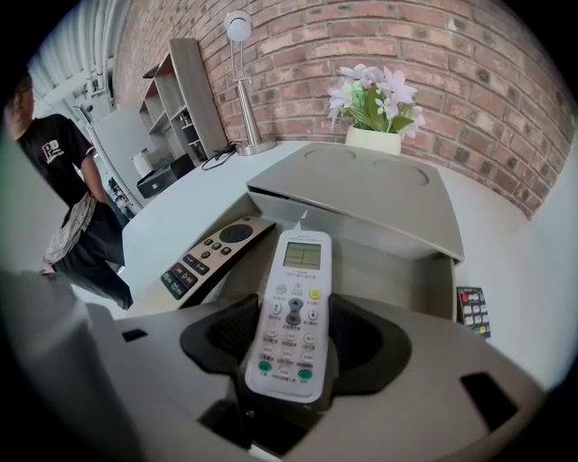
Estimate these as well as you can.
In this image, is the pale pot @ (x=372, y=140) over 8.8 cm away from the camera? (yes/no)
yes
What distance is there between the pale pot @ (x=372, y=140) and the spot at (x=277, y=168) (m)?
0.190
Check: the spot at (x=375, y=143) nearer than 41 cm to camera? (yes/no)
yes
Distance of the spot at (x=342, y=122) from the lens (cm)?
33.6
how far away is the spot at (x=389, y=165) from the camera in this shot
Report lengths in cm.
16.0
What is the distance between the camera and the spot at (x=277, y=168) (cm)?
18.6
